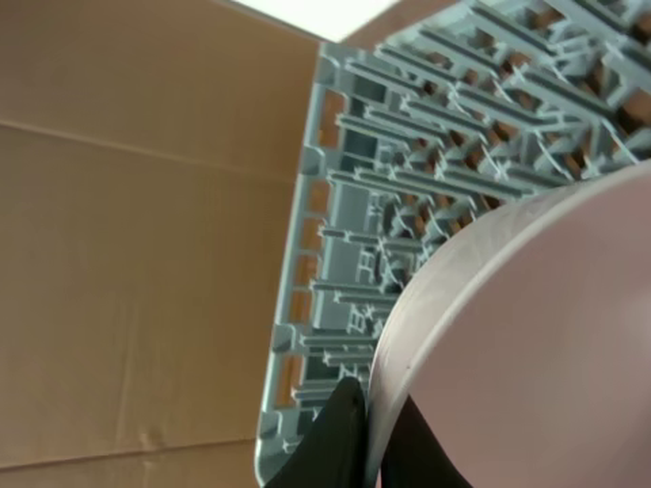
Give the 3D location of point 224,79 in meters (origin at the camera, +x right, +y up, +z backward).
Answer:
(-0.133, 0.221, -0.606)

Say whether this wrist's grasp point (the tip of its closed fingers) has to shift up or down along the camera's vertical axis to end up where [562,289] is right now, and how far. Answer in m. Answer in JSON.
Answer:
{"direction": "up", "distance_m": 0.021}

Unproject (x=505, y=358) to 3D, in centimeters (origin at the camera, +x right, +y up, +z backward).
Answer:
(5.3, -3.4, -12.5)

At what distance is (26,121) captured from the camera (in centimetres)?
51.7

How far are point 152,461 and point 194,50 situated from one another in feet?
1.766

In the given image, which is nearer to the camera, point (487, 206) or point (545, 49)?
point (545, 49)

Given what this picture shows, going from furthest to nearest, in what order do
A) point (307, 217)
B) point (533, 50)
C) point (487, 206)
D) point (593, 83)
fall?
point (307, 217) > point (487, 206) > point (533, 50) > point (593, 83)

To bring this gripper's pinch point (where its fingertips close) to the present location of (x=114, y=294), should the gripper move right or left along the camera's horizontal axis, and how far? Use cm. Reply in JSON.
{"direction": "left", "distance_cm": 26.5}

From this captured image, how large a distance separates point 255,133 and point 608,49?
463mm

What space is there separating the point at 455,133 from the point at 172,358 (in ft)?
1.499

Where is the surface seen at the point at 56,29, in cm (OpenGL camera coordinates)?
(-29.8, 24.0, -52.1)

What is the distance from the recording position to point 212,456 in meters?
0.635

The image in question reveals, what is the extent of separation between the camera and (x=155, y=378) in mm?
594

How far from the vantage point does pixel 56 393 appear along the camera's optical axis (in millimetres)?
548

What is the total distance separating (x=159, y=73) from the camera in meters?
0.571

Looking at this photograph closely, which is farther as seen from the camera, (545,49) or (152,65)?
(152,65)

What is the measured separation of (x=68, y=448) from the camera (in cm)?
55.8

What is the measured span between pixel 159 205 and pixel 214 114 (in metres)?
0.140

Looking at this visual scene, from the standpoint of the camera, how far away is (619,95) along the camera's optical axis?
0.825 ft

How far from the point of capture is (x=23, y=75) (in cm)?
51.2

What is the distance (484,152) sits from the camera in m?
0.346

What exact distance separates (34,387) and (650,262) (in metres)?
0.618

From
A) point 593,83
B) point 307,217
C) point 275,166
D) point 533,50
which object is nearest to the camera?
point 593,83

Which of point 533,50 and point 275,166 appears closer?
point 533,50

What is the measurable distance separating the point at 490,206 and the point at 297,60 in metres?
0.423

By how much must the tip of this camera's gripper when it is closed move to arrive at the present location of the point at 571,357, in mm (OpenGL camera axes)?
(67, -2, -35)

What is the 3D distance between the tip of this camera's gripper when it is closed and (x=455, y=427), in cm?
4.6
